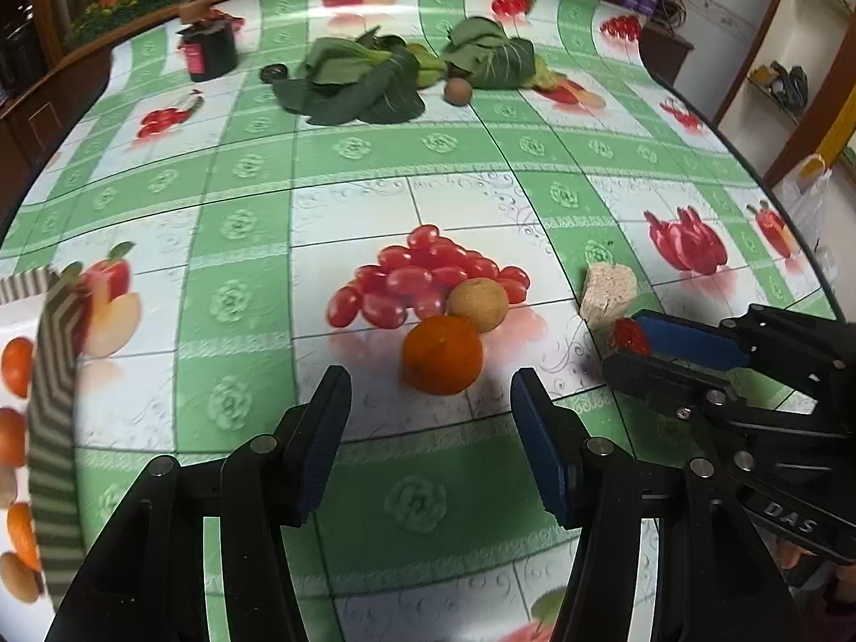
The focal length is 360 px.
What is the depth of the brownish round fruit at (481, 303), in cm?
14.9
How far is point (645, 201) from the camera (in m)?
0.23
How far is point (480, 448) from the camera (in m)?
0.13
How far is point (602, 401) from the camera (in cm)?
14.6
